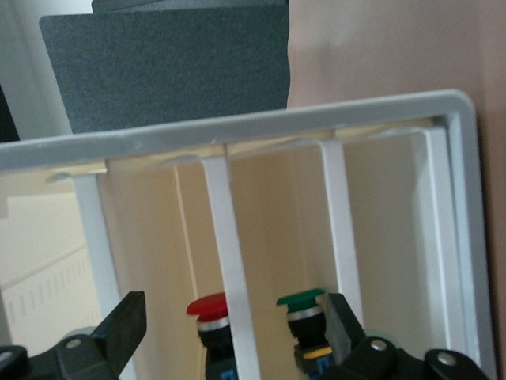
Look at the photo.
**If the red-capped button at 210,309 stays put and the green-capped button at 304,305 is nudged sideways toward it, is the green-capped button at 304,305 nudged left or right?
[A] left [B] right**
[A] left

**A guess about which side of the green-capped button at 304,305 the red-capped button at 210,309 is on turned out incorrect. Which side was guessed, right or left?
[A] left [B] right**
[B] right

